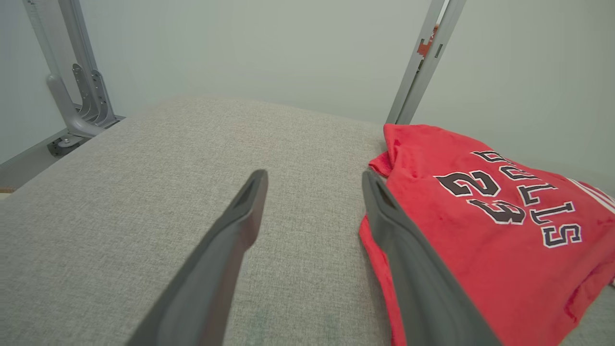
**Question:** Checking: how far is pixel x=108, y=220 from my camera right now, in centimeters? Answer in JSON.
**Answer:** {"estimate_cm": 19.5}

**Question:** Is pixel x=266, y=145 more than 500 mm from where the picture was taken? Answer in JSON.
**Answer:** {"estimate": false}

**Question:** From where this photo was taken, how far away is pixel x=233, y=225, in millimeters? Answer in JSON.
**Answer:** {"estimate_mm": 76}

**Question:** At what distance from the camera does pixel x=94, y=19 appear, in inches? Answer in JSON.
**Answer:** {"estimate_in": 25.8}

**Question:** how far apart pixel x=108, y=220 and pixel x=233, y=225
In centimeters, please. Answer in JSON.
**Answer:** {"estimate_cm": 19.0}

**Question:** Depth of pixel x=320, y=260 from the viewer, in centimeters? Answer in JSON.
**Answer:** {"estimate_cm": 19.3}

